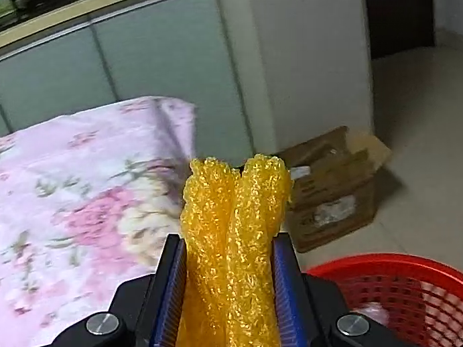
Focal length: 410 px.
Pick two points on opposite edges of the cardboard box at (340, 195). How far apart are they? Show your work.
Actual span ≈ 29.1 cm
Edge pixels: (316, 137), (354, 229)
Span in pixels = √((354 - 316)² + (229 - 137)²) = 100 px
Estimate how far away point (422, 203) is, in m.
1.193
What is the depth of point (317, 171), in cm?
104.2
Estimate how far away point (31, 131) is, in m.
0.587
